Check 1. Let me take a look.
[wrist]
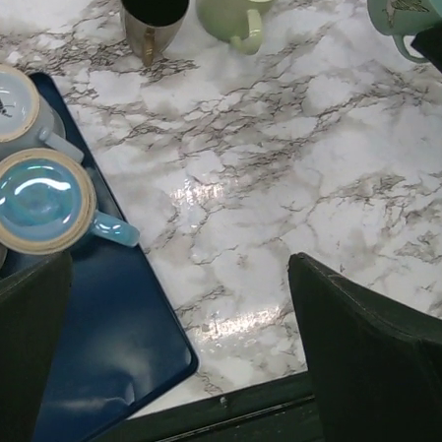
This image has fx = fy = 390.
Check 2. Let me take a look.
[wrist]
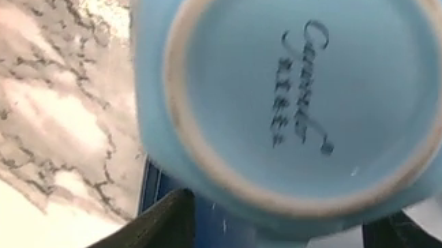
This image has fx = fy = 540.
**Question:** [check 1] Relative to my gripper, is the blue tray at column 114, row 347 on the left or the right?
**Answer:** Left, no doubt.

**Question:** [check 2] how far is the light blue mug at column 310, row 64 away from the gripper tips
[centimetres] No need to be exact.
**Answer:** My estimate: 7 cm.

